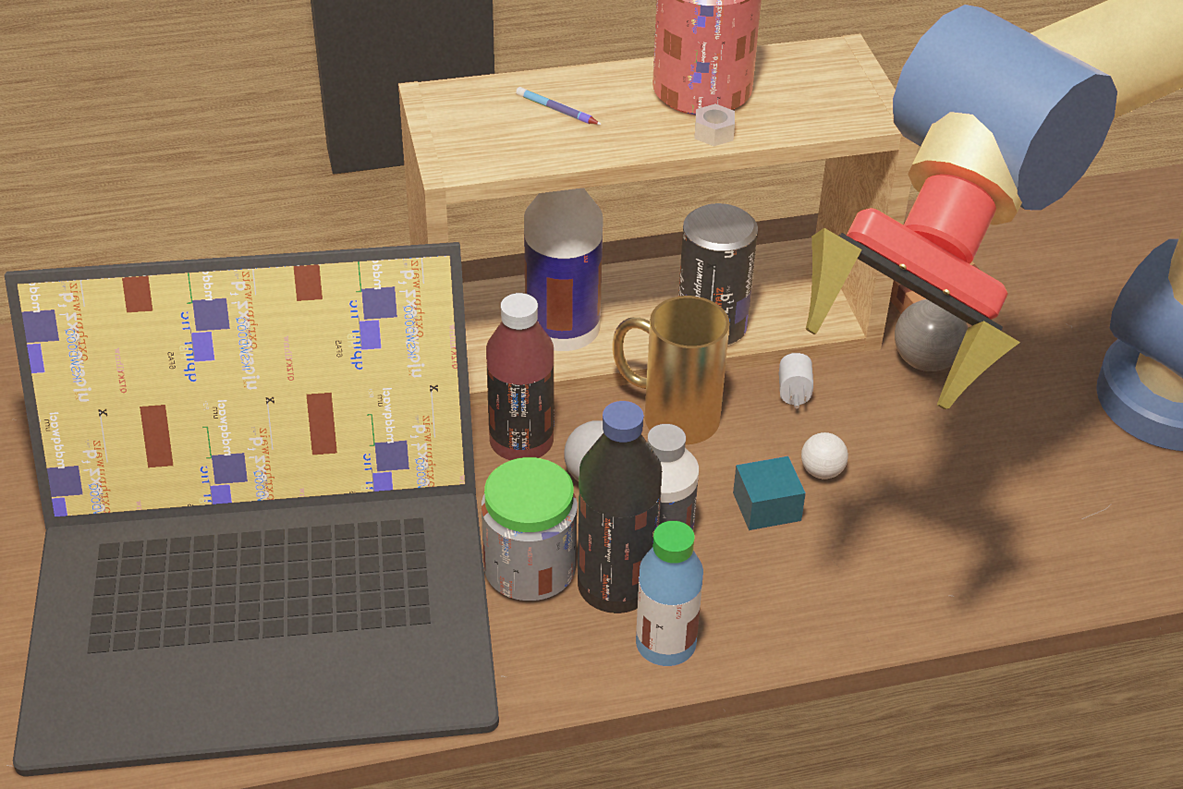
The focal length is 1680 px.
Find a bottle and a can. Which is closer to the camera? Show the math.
Bottle: at (669, 597), depth ≈ 125.1 cm
Can: at (720, 260), depth ≈ 147.4 cm
Compare the depths: 125.1 < 147.4
Closer to the camera: bottle
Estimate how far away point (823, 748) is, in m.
2.268
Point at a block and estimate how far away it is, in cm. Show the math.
Position in the image: (769, 492)
Opposite edges: (736, 499), (802, 486)
Apparent size = √((802 − 736)² + (499 − 486)²) = 67 px
True size ≈ 5.6 cm
Depth = focal length × true size / apparent size = 1680 × 5.6 / 67 = 140.4 cm
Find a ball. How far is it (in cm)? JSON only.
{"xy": [929, 336], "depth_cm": 151.0}
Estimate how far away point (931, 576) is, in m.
1.379
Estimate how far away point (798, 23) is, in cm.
359.0
